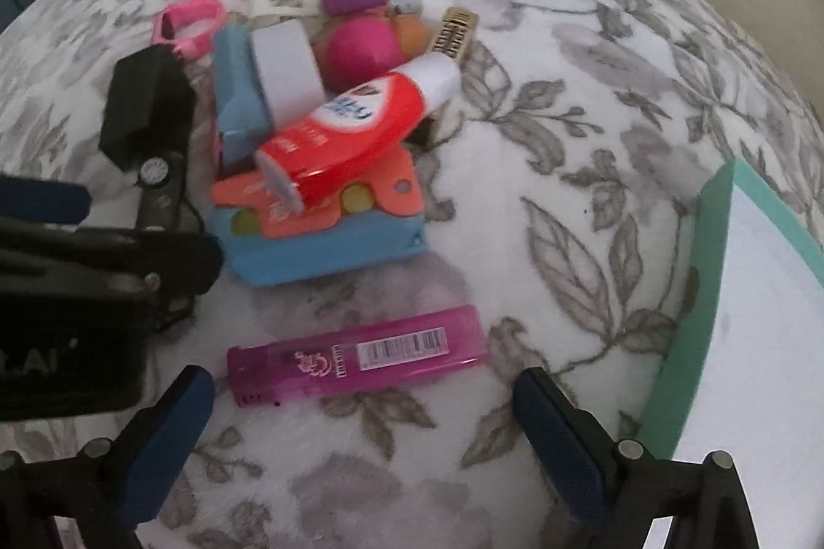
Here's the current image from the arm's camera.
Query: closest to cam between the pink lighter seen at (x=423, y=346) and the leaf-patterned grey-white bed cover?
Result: pink lighter
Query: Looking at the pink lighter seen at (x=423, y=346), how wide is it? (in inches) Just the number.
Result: 0.8
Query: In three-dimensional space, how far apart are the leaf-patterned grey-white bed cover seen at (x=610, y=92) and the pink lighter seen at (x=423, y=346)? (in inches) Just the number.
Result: 6.5
